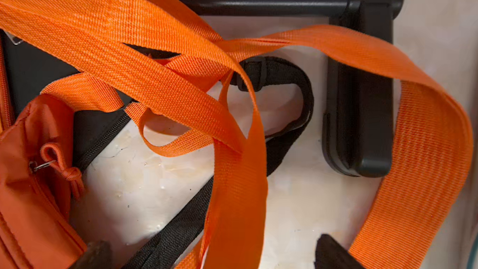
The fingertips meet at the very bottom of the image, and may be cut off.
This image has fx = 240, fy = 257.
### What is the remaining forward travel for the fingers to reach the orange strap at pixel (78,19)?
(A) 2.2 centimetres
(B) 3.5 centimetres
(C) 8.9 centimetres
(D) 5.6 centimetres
(C) 8.9 centimetres

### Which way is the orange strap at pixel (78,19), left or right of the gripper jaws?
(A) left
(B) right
(A) left

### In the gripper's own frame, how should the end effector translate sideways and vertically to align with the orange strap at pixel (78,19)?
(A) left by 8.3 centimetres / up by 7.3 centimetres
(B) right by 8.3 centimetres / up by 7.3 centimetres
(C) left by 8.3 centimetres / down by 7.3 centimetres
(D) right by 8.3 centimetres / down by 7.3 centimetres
(A) left by 8.3 centimetres / up by 7.3 centimetres

